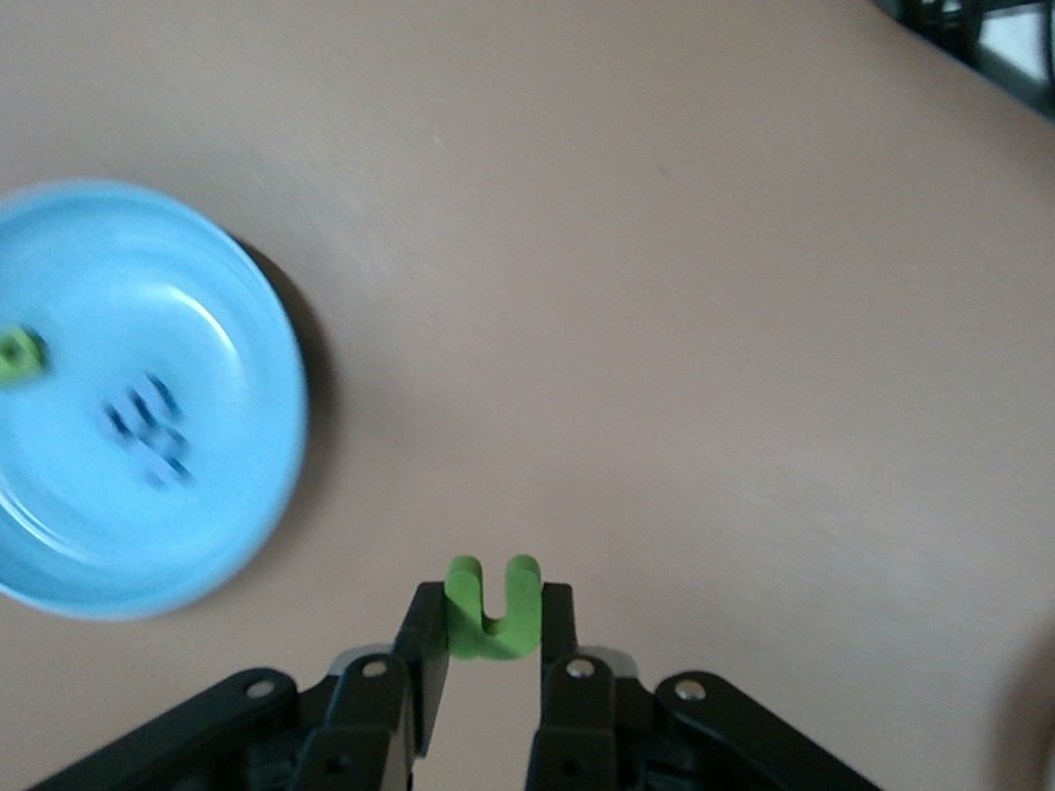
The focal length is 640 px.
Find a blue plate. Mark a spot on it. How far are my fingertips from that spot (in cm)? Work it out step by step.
Where the fingertips would meet: at (492, 644), depth: about 16.4 cm
Blue plate: at (152, 449), depth: about 30.6 cm
Forward = object depth - fingertip depth = 30.6 - 16.4 = 14.2 cm
Right of the fingertips: about -17.3 cm
Down from the fingertips: about -4.0 cm
Distance = sqrt(forward^2 + right^2 + down^2) = sqrt(14.2^2 + (-17.3)^2 + (-4.0)^2) = 22.7 cm
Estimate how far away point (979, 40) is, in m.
0.292
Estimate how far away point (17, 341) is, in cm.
30.8
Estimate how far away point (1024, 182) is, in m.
0.290
